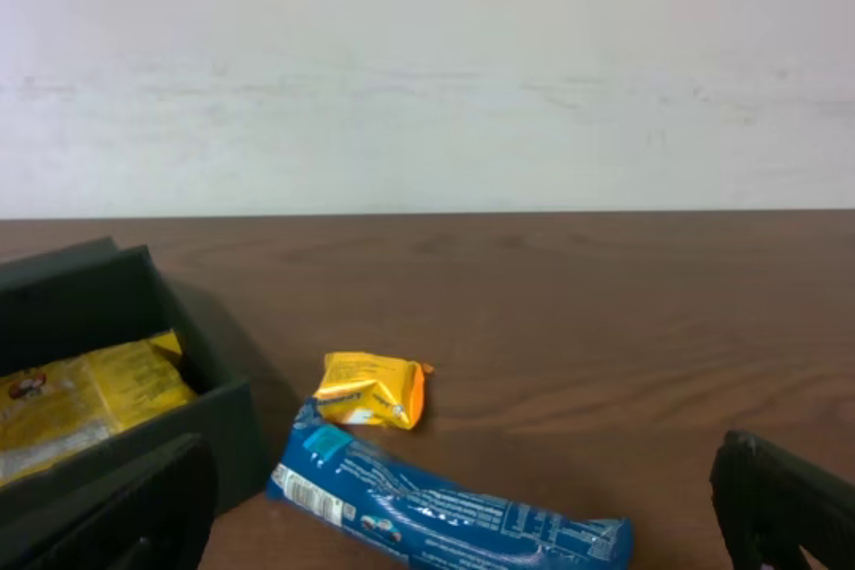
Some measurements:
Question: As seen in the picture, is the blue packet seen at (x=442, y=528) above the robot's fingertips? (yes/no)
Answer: No.

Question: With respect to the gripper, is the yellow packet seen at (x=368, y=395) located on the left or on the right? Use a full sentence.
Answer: Horizontally, the yellow packet seen at (x=368, y=395) is offset from the gripper to the left.

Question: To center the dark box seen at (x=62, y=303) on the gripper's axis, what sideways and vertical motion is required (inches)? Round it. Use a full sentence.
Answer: The alignment correction needed for the dark box seen at (x=62, y=303) in the end effector's frame is 10in left and 3in down.

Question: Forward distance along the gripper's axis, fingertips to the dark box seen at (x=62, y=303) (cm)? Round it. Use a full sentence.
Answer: The approach depth from the fingertips to the dark box seen at (x=62, y=303) is about 22cm.

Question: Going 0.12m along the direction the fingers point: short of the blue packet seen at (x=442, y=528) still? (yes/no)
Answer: No

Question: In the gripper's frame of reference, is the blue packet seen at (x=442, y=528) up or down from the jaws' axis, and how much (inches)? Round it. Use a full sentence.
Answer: The up/down move of the end effector in its own frame that lines it up with the blue packet seen at (x=442, y=528) is 5in down.

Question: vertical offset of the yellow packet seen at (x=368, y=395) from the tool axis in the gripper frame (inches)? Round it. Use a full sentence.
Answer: The up/down offset of the yellow packet seen at (x=368, y=395) from the tool axis, in the gripper's frame, is 5in down.

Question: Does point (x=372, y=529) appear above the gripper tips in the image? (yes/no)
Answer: No.

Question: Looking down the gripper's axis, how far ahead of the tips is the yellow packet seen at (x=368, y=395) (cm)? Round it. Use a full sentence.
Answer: Depth-wise, along the approach, the yellow packet seen at (x=368, y=395) lies in front of the fingers by 18cm.

